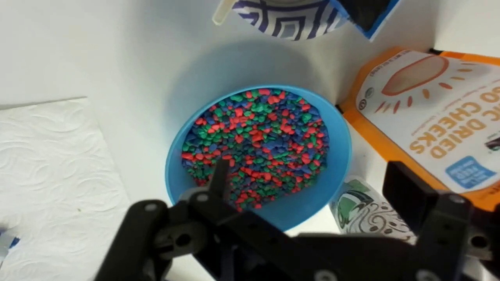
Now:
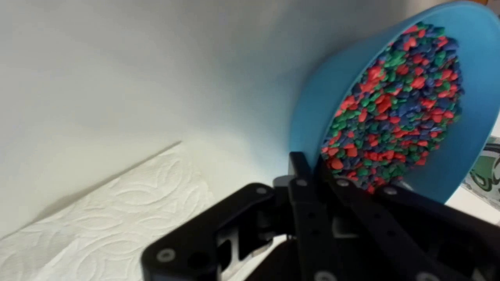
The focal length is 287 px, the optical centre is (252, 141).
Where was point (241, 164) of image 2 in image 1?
[133, 130]
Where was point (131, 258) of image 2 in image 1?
[35, 164]
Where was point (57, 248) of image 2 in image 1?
out of view
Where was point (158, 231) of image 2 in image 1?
[59, 154]
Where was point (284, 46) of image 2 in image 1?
[178, 56]
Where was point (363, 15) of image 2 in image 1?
[251, 53]
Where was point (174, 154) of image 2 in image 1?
[79, 103]
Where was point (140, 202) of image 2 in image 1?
[48, 127]
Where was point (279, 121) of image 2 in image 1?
[169, 109]
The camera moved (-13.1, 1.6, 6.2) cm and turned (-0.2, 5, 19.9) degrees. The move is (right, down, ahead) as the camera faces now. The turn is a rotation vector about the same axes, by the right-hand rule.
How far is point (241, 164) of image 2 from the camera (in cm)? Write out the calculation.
Same point in image 1: (133, 130)
Lens distortion: small
With the camera's turn undone = (133, 130) rotated by (0.2, -5, -19.9) degrees = (106, 176)
Disparity in x = 106 - 241 = -135 px
Pixels from centre = 106 - 252 = -146 px
Depth = (focal length * move right - pixels from centre * move ahead) / disparity = (287 * (-13.1) - (-146) * 6.2) / (-135) = (-3759.7 - (-905.2)) / (-135) = -2854.5 / (-135) = 21.1 cm
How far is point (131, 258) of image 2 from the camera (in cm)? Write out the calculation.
Same point in image 1: (35, 164)
Lens distortion: small
With the camera's turn undone = (35, 164) rotated by (0.2, -5, -19.9) degrees = (16, 247)
Disparity in x = 16 - 131 = -115 px
Pixels from centre = 16 - 252 = -236 px
Depth = (focal length * move right - pixels from centre * move ahead) / disparity = (287 * (-13.1) - (-236) * 6.2) / (-115) = (-3759.7 - (-1463.2)) / (-115) = -2296.5 / (-115) = 20.0 cm
